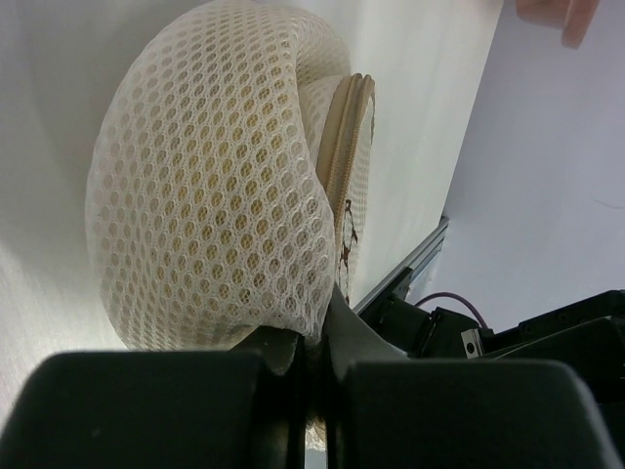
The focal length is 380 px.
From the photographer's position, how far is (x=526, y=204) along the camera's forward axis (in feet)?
2.217

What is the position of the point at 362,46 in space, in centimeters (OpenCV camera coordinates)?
(3.1, -13.3, 26.8)

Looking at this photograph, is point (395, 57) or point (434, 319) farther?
point (434, 319)

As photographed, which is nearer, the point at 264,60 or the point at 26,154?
the point at 264,60

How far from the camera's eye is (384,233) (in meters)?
0.456

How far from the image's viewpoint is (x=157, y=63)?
0.104 meters

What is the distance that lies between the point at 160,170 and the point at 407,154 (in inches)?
14.37

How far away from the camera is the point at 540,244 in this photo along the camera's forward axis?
687 mm

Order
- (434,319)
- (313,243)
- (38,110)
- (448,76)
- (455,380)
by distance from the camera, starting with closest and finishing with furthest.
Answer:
(455,380)
(313,243)
(38,110)
(448,76)
(434,319)

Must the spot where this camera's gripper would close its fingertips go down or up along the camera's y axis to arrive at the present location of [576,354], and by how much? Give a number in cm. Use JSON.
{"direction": "down", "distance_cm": 2.6}

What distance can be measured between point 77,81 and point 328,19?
0.152 m

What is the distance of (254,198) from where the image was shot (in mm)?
95

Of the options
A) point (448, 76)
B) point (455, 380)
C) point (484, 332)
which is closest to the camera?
point (455, 380)

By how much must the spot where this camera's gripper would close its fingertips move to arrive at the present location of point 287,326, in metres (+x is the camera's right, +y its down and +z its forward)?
(-0.006, 0.003, -0.056)

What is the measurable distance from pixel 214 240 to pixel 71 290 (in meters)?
0.094

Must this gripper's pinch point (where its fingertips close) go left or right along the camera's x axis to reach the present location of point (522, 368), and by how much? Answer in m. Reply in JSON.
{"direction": "right", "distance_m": 0.020}

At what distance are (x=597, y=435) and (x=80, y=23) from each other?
15.9cm

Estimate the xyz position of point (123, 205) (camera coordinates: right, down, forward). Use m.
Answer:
(-0.053, -0.008, 0.104)

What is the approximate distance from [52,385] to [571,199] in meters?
0.753

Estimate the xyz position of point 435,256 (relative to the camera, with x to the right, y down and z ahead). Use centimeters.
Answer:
(23.3, 4.0, 76.3)

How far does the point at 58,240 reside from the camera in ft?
0.463

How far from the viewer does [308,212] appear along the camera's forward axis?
0.312 feet

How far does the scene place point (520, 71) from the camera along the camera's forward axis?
607mm

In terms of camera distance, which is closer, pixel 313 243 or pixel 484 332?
pixel 313 243

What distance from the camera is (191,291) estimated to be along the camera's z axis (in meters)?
0.100

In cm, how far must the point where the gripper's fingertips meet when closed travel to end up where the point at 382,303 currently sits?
38.9

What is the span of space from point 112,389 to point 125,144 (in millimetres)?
86
